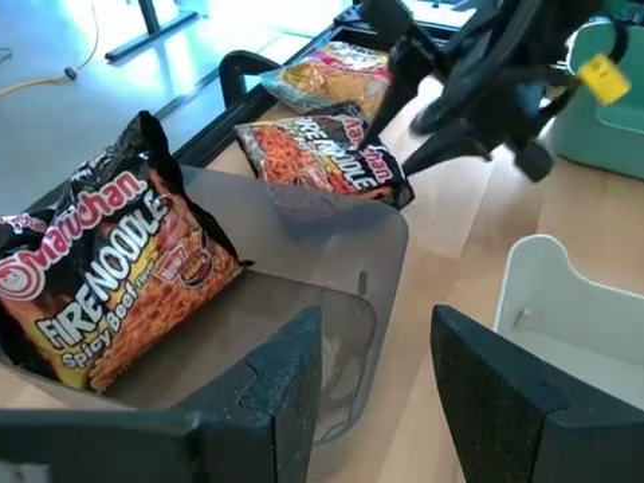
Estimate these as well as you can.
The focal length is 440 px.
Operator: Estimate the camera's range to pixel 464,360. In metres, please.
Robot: Depth: 0.081 metres.
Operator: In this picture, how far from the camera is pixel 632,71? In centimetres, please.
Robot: Its depth is about 42.9 centimetres.
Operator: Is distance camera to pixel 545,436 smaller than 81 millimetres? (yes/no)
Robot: yes
